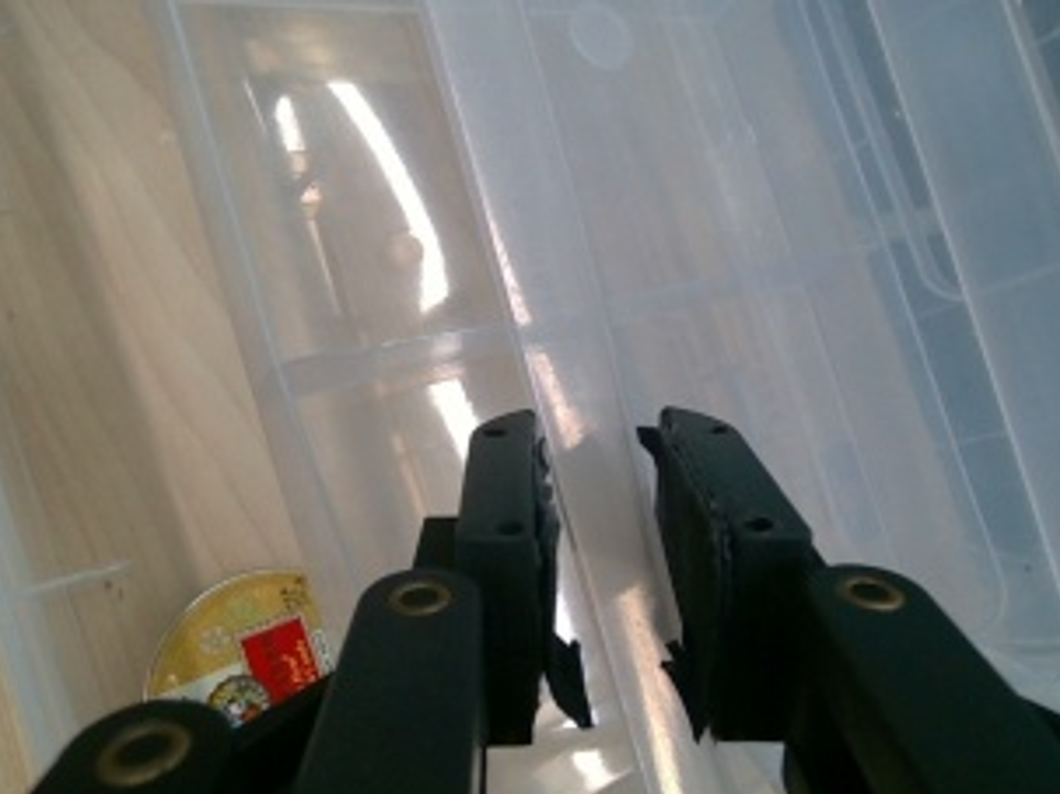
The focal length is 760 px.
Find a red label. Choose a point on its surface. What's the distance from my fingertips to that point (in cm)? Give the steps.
Where the fingertips would meet: at (593, 478), depth ≈ 11.2 cm
Red label: at (281, 652), depth ≈ 22.2 cm
Forward = object depth - fingertip depth = 22.2 - 11.2 = 11.0 cm
Right of the fingertips ≈ -8.3 cm
Down from the fingertips ≈ 5.9 cm
Distance = √(forward² + right² + down²) = √(11.0² + (-8.3)² + 5.9²) = 15.0 cm
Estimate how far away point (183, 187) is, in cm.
26.2
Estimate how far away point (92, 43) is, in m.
0.257
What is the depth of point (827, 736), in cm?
6.4
